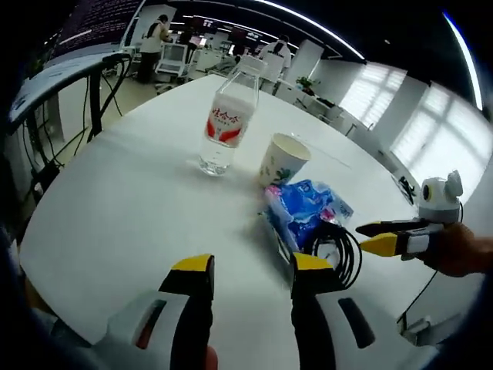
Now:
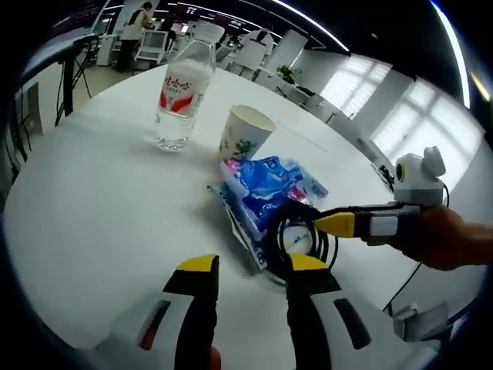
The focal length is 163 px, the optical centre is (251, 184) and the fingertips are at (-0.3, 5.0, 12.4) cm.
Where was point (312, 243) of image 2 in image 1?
[339, 258]
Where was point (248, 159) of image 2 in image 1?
[285, 183]
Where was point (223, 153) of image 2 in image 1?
[264, 178]
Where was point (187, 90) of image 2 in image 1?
[236, 123]
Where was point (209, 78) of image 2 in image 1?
[254, 110]
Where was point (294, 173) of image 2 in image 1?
[326, 196]
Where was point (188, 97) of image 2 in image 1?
[236, 129]
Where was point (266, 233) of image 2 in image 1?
[303, 250]
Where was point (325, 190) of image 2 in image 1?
[351, 209]
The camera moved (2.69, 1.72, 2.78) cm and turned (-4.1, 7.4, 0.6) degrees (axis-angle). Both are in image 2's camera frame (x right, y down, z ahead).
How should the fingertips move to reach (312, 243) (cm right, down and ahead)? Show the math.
In image 1: (339, 258)
Lens distortion: too large to triangulate
Depth by eye ≈ 20.9 cm
Right of the camera ≈ 8.5 cm
Down from the camera ≈ 8.3 cm
From the fingertips = (right, down, depth) - fingertips = (8.5, 8.3, 20.9) - (-0.3, 5.0, 12.4) = (8.8, 3.3, 8.5) cm
Is that point where the fingertips would close? no
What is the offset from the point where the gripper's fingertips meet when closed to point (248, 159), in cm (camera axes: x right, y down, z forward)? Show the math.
In image 1: (285, 183)
Lens distortion: too large to triangulate
Depth by eye ≈ 24.4 cm
Right of the camera = (x - centre x) · depth / focal length = (248 - 251) · 24.4 / 163 = -0.4 cm
Down from the camera = (y - centre y) · depth / focal length = (159 - 184) · 24.4 / 163 = -3.7 cm
From the fingertips = (right, down, depth) - fingertips = (-0.4, -3.7, 24.4) - (-0.3, 5.0, 12.4) = (-0.1, -8.7, 12.0) cm
Is that point where the fingertips would close? no
